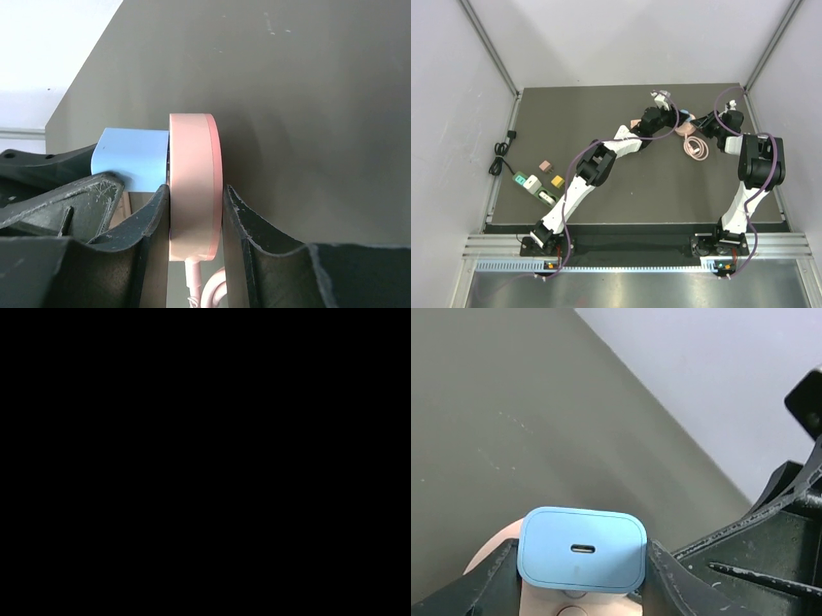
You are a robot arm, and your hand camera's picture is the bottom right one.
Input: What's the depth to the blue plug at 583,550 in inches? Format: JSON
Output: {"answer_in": 5}
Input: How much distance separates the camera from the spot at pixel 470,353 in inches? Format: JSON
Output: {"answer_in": 12}
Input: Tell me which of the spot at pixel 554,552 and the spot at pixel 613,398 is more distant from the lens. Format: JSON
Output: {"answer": "spot at pixel 613,398"}
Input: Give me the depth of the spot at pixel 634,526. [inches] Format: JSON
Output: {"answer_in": 5}
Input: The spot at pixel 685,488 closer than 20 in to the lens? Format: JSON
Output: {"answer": true}
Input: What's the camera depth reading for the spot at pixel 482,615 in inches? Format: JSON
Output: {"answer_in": 3}
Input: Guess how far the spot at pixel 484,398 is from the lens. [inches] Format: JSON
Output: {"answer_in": 11}
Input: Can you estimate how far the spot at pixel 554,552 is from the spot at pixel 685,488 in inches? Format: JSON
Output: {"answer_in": 10}
